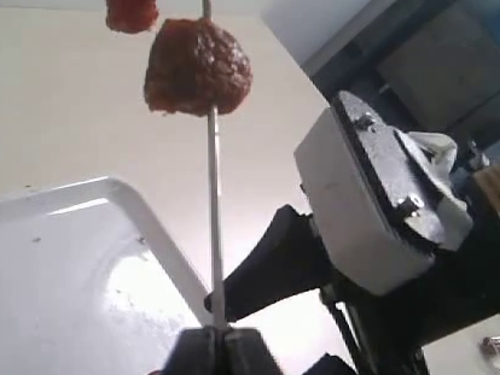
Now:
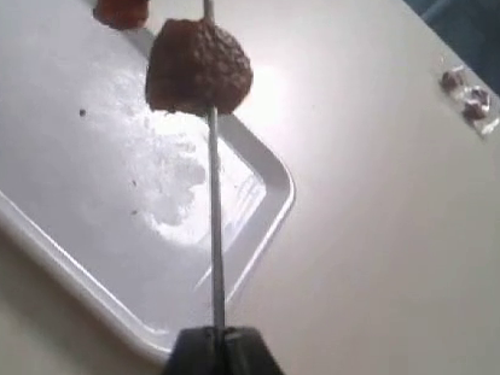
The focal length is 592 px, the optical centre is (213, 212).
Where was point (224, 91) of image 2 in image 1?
moved
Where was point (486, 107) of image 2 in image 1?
out of view
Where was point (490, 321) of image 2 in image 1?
out of view
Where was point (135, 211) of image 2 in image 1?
out of view
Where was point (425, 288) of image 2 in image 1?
out of view
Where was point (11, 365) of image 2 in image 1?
out of view
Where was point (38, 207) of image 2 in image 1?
out of view
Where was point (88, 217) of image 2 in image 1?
out of view
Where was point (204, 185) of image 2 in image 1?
out of view
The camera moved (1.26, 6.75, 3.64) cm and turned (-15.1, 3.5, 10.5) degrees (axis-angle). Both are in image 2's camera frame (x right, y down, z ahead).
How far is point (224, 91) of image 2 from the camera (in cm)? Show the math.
Match in image 1: it moved, so can't triangulate
Depth ≈ 13.0 cm
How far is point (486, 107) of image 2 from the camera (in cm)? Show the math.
Match in image 1: out of view, so can't triangulate
Depth ≈ 72.9 cm
